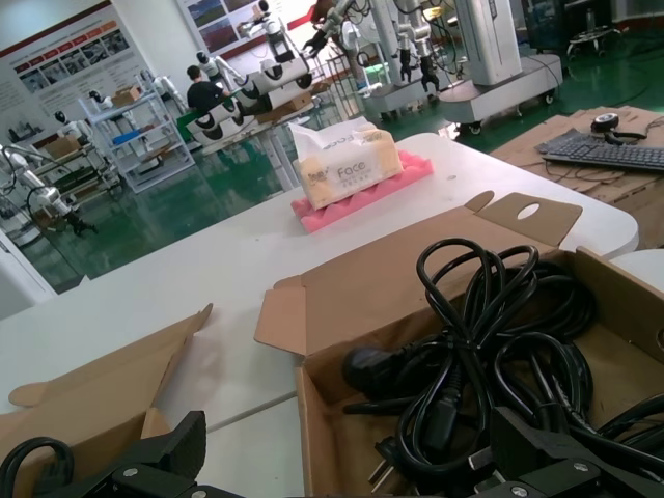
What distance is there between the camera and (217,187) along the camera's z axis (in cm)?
429.8

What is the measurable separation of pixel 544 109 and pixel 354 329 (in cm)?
250.9

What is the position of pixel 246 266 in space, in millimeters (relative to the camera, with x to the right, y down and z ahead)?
(-139, 24, 646)

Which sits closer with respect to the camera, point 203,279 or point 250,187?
point 203,279

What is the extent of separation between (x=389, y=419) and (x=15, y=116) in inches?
287.20

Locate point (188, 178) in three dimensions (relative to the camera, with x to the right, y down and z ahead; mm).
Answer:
(-1864, -924, 5194)

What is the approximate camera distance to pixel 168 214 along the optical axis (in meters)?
4.117

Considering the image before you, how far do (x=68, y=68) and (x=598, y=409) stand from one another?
7061mm

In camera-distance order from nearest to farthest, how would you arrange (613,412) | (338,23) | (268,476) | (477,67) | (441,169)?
(613,412), (268,476), (441,169), (477,67), (338,23)

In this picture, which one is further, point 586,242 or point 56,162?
point 56,162

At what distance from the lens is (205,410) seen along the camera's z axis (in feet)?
1.311

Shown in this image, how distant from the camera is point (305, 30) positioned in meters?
5.618

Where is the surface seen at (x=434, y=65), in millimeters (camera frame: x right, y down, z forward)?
(555, -1027, 2240)

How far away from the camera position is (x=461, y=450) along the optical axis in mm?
258

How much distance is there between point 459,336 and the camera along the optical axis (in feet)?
0.929

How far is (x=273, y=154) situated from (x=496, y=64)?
137.8 centimetres

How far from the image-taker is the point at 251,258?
2.171 ft

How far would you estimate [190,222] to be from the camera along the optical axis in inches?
141.30

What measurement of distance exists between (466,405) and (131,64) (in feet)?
21.933

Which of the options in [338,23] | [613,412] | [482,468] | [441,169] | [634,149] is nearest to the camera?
[482,468]

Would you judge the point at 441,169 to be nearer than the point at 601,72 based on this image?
Yes

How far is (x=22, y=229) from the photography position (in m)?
5.137

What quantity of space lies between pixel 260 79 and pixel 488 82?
136.8 cm
